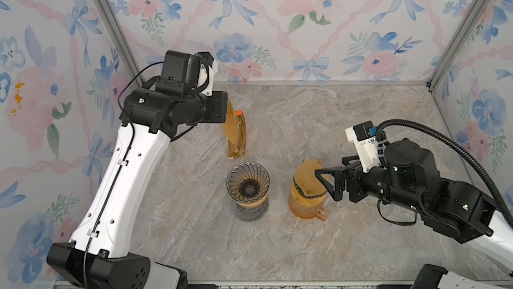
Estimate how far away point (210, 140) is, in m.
1.072
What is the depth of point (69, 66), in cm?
85.6
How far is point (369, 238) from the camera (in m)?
0.861
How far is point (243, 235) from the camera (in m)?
0.863
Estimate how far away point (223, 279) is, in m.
0.789
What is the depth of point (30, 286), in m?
0.700
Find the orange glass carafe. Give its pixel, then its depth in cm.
(309, 211), 90.6 cm
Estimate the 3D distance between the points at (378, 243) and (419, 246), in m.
0.114
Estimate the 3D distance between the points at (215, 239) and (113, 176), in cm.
51.1
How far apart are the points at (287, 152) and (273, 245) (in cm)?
30.5
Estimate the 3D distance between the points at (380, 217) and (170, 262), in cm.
56.3
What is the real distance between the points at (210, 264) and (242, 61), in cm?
72.4
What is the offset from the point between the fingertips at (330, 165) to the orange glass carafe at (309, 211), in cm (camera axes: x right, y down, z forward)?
-1.7, 17.4, 22.6
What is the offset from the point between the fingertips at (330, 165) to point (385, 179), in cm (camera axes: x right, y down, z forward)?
7.5, 0.5, -12.5
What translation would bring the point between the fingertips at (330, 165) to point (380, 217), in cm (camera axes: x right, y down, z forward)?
7.5, 8.2, -10.0
